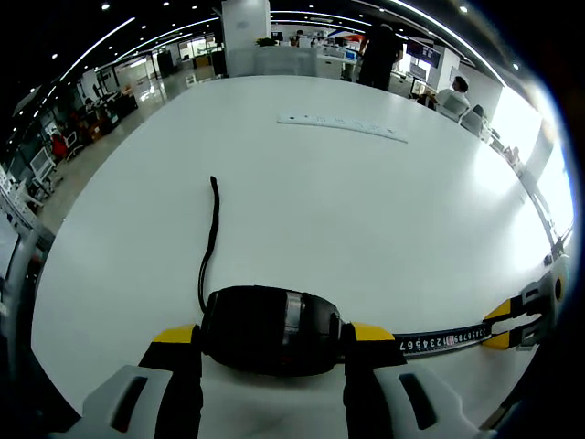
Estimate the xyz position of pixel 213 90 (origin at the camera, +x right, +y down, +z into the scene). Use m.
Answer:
(-0.261, -0.540, 0.558)

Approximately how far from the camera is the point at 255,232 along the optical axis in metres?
0.207

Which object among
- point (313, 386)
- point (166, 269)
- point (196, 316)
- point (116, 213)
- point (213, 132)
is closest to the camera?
point (313, 386)

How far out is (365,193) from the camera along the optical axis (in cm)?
23.8

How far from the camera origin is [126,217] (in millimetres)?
226

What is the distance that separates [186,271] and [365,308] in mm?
183

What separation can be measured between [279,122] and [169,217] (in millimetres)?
281

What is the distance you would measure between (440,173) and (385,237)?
244 mm

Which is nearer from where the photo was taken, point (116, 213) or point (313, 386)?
point (313, 386)

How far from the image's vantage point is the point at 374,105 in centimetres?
44.9

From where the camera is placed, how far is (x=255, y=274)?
0.181m

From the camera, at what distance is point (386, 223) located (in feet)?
0.693

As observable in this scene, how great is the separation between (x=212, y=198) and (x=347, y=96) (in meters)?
0.550

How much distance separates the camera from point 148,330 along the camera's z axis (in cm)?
14.5

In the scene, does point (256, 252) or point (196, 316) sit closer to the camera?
point (196, 316)

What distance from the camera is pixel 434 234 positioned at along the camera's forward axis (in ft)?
0.660

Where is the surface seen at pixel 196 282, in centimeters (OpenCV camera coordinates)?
(-8.6, 5.0, 17.7)

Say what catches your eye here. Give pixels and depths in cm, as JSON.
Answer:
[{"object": "black case", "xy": [265, 312], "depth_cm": 8.0}, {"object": "thin black strap", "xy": [213, 229], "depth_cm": 20.5}]
